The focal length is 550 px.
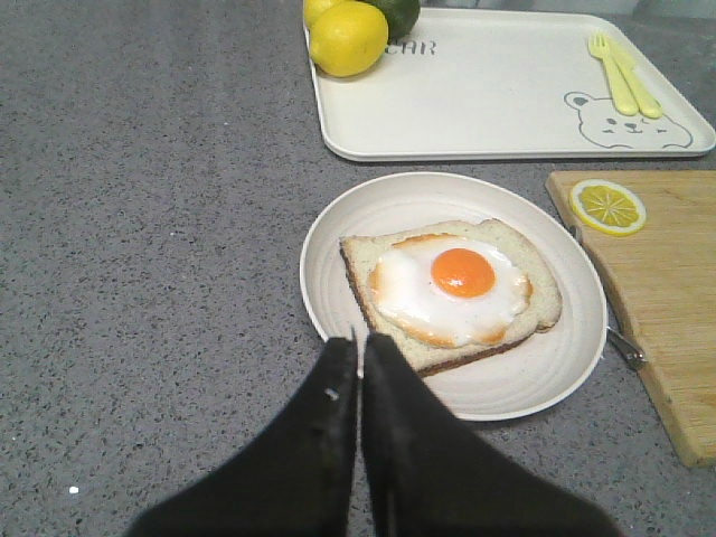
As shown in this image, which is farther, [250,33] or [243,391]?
[250,33]

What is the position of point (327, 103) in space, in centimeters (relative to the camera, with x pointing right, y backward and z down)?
(-3.0, -51.0, -13.0)

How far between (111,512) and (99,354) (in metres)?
0.091

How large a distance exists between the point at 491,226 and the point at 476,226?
0.011 metres

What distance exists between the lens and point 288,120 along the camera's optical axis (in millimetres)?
492

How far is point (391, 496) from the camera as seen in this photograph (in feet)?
0.252

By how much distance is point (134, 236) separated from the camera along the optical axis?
0.384 meters

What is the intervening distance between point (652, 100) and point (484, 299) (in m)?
0.356

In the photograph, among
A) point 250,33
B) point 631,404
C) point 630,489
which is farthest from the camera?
point 250,33

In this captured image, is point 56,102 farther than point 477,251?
Yes

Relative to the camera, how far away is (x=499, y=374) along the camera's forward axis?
1.114ft

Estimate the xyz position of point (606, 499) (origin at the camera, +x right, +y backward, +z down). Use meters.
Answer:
(0.133, -0.296, 0.137)

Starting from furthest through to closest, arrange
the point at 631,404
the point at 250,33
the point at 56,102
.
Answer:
1. the point at 250,33
2. the point at 56,102
3. the point at 631,404

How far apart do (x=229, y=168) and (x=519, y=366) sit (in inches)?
10.43

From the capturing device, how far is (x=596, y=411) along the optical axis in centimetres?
33.2

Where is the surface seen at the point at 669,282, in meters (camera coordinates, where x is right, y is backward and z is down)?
(0.217, -0.387, 0.027)

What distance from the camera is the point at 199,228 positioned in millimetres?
395

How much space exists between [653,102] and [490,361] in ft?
1.227

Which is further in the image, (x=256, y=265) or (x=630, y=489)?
(x=256, y=265)

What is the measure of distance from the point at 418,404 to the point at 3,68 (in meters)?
0.559

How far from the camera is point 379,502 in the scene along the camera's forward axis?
0.285 feet

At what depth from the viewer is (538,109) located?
53.9 centimetres

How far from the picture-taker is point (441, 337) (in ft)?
1.078
